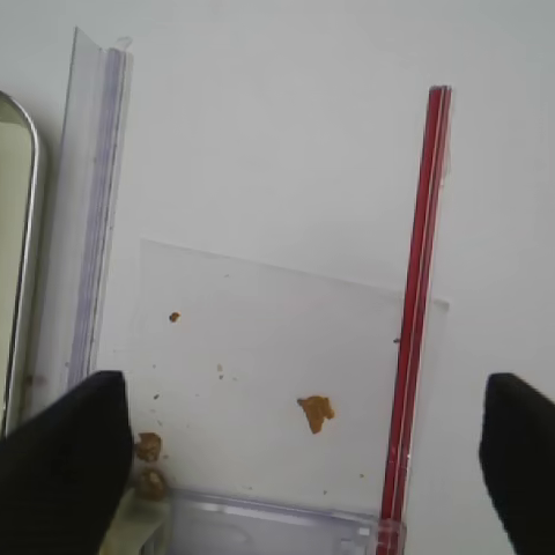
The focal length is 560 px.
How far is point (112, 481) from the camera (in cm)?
11.0
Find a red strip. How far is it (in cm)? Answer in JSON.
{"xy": [438, 101], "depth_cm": 27.7}
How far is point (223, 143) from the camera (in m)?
0.285
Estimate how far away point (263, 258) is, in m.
0.283
